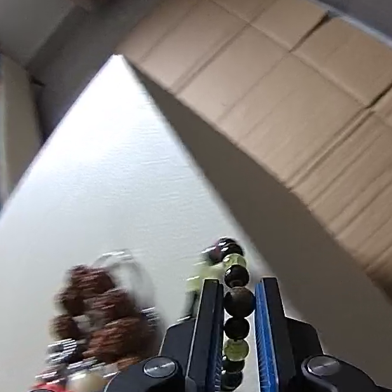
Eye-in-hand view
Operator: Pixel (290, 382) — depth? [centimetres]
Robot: 7.5 cm.
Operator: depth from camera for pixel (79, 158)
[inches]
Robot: 11.2 in.
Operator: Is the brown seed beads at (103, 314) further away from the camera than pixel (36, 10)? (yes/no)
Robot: No.
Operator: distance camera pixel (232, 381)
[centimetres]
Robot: 13.6 cm.
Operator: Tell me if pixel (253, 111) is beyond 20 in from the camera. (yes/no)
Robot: Yes.
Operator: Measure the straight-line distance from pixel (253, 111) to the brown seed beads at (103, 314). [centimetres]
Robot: 67.5 cm.
